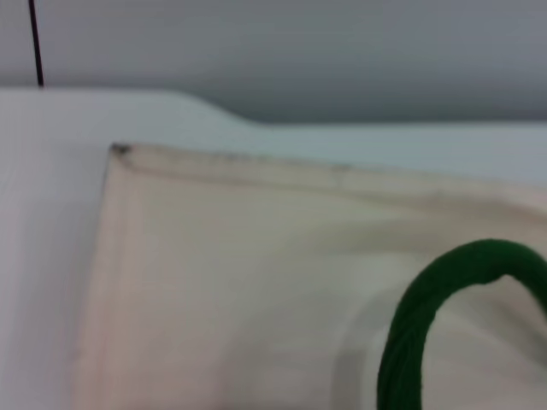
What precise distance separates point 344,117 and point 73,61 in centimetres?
18.4

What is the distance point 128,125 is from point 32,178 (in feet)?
0.198

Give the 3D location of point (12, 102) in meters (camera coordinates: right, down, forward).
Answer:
(-0.141, -0.058, 0.290)

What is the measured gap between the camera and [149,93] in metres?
0.316

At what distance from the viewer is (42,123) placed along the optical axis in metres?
0.290

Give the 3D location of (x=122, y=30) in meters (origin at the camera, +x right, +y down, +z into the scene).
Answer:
(-0.076, -0.093, 0.274)

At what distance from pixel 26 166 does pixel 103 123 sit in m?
0.049

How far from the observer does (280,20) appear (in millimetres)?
285

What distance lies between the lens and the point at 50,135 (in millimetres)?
288

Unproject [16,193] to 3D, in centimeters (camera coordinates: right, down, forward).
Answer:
(-12.9, -0.7, 26.9)

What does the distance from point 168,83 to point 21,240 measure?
0.123 meters

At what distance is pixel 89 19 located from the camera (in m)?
0.265

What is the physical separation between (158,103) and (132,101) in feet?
0.049

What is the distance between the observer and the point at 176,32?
280 millimetres

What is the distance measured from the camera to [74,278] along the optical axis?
0.254 metres

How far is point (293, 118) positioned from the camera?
0.363 m

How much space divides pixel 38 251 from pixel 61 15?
0.118 metres

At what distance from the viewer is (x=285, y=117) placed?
36.1 cm
